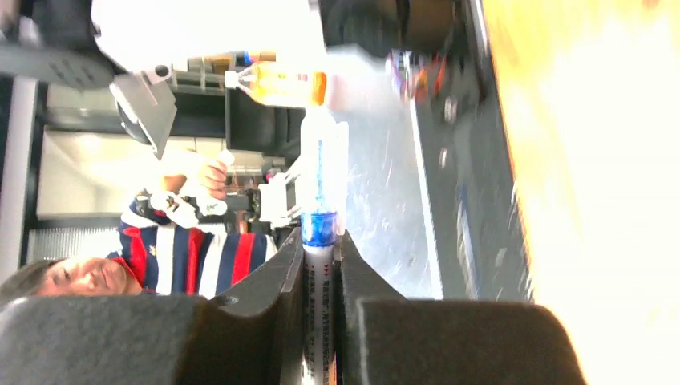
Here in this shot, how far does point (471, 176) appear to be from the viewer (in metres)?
0.33

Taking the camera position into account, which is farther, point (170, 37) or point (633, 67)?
point (170, 37)

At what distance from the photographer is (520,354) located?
30 mm

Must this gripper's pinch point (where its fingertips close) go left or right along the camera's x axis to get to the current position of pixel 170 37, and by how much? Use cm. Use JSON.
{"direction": "left", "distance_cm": 14.4}

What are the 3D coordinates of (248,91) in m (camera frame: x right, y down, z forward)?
(-0.176, -0.197, 0.681)

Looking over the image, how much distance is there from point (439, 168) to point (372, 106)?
189 mm

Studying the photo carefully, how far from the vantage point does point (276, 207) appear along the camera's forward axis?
3.306ft

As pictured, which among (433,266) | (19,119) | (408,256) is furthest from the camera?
(19,119)

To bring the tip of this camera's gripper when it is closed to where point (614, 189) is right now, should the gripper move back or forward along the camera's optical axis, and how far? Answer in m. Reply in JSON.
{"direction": "forward", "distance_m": 0.063}

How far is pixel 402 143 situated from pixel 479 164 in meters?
0.14

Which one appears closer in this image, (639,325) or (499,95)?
(639,325)

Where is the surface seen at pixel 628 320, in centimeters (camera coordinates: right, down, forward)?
(17.6, 7.9, 20.7)

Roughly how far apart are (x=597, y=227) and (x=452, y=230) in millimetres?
143

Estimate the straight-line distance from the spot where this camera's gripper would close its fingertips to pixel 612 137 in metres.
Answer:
0.20

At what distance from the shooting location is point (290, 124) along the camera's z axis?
2.41 m

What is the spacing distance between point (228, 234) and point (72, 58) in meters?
0.82

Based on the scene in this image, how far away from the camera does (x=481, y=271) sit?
318 mm

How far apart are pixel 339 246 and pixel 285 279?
0.03 m

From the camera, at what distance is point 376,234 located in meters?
0.52

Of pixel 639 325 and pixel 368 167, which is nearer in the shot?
pixel 639 325

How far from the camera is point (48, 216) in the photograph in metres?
3.38

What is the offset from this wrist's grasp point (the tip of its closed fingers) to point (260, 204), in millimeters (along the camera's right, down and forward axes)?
(-218, 20, 860)

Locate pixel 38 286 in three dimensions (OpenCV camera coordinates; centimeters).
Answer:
(-78.9, 25.4, 90.2)

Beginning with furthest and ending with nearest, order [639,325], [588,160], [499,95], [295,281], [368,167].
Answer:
[368,167], [499,95], [588,160], [639,325], [295,281]

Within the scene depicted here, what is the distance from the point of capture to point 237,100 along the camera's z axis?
7.808 ft

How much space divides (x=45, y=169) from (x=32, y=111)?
583 mm

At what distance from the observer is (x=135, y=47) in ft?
1.01
